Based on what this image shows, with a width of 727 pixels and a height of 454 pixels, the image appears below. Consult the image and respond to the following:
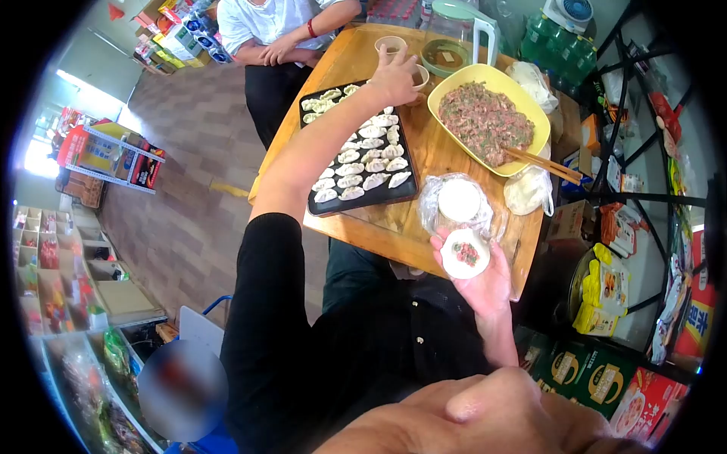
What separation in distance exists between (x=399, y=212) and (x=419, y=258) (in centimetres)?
10.0

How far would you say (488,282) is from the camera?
1.046ft

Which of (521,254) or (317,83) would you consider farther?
(317,83)

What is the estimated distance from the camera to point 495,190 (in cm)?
43.8

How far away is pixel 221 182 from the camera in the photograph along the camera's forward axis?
125.3 cm

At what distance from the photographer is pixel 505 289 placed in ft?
0.992

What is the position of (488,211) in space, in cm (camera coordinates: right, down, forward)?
(23.7, -3.9, 41.9)

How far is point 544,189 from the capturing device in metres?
0.348

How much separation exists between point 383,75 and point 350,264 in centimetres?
41.8

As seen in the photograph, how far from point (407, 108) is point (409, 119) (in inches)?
1.33

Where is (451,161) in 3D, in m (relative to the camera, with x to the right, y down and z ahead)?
(0.176, -0.149, 0.456)

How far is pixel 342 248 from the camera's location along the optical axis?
56.2 cm

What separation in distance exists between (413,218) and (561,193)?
1.175 m

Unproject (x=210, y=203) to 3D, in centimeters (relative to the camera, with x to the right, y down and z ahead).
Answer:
(-103.1, -17.9, 124.9)

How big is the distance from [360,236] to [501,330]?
1.063 ft

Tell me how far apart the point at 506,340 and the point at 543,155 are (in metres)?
0.425

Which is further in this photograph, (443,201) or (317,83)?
(317,83)

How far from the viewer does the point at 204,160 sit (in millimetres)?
1263

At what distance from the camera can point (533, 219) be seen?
16.64 inches

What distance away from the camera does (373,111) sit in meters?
0.345
